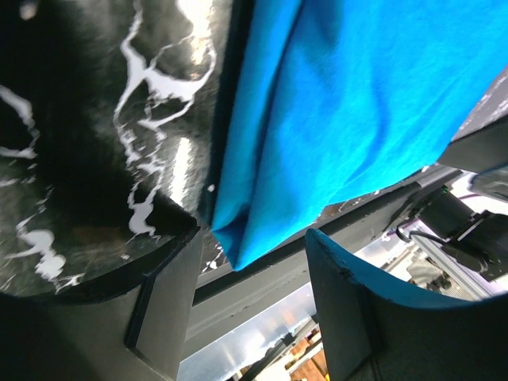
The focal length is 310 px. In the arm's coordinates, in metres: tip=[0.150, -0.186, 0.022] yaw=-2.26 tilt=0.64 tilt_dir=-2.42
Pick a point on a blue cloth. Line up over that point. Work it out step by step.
Blue cloth: pixel (359, 89)
Going straight down, the gripper lands at: (251, 233)
Gap right in the picture ≈ 0.050 m
Gap up in the picture ≈ 0.061 m
Picture right, in the arm's axes = (cos(yaw), sin(yaw)) = (cos(-2.26), sin(-2.26)) = (-0.636, -0.772)
Picture up, in the arm's axes = (-sin(yaw), cos(yaw)) = (0.772, -0.636)
Move = gap right * picture right + gap up * picture up = 0.050 * (-0.636, -0.772) + 0.061 * (0.772, -0.636) = (0.015, -0.077) m
Goal = tip + move = (0.150, -0.186) + (0.015, -0.077) = (0.165, -0.263) m
Distance to move = sqrt(0.015^2 + (-0.077)^2) = 0.078 m
Lined up before moving (within 0.02 m)? 0.078 >= 0.02, so no
